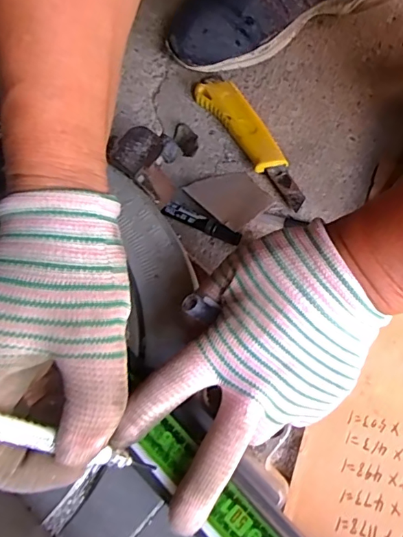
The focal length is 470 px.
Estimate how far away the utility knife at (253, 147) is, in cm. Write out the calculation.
Edges: (203, 79), (305, 199)
Actual size across the line of sight ≈ 15.8 cm
Size in pixels = √((305 - 203)² + (199 - 79)²) = 157 px
Depth = focal length · actual size / size in pixels = 470 · 15.8 / 157 = 47.3 cm
